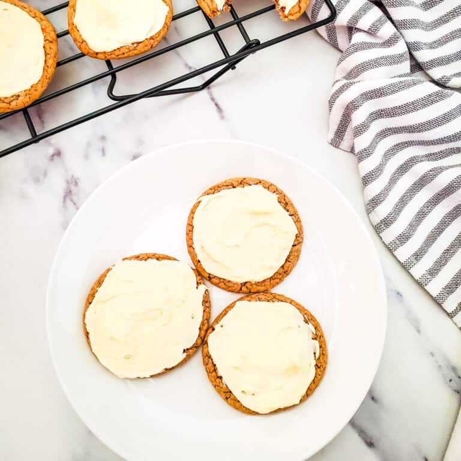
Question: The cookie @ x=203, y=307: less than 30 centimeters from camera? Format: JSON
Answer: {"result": false}

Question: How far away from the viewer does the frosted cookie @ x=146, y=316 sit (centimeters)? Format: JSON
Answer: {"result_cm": 48.1}

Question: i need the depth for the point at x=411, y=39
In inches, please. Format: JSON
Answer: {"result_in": 20.8}

